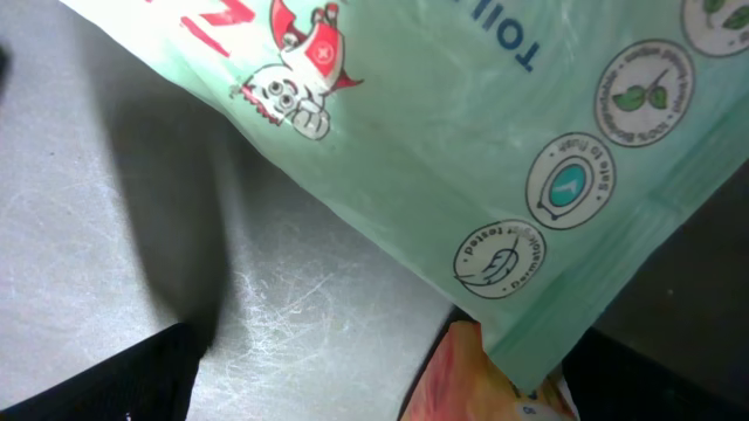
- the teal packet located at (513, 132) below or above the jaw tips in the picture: Above
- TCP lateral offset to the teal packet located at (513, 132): Right 20 mm
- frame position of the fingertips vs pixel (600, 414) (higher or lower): Higher
